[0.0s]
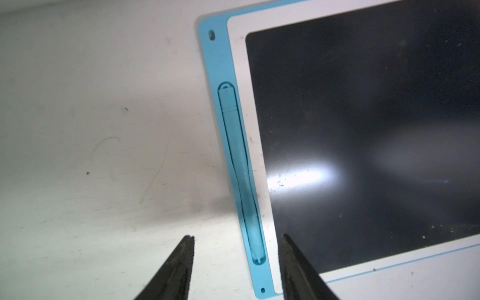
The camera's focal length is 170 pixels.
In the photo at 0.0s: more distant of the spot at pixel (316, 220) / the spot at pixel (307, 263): spot at pixel (316, 220)
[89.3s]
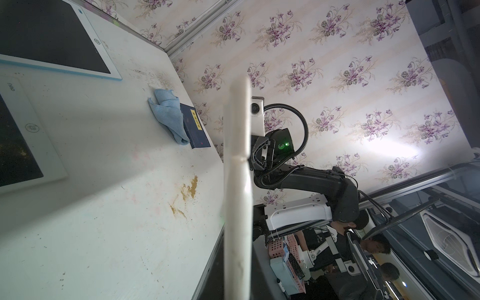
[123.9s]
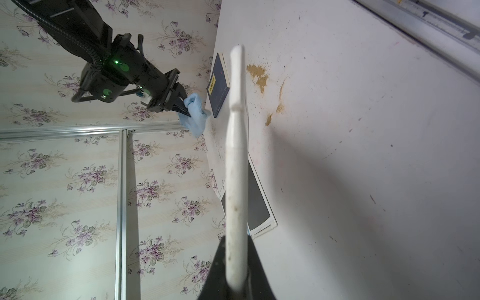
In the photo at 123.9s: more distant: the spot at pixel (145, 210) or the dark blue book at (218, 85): spot at pixel (145, 210)
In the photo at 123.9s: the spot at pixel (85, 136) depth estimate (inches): 31.2
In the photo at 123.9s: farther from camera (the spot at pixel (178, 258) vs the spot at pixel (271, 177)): spot at pixel (178, 258)
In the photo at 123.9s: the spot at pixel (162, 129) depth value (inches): 36.3
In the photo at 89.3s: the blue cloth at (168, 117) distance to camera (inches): 20.5
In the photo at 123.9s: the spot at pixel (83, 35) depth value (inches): 10.2
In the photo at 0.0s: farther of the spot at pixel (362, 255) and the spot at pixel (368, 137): spot at pixel (362, 255)
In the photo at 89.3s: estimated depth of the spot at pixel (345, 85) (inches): 29.3
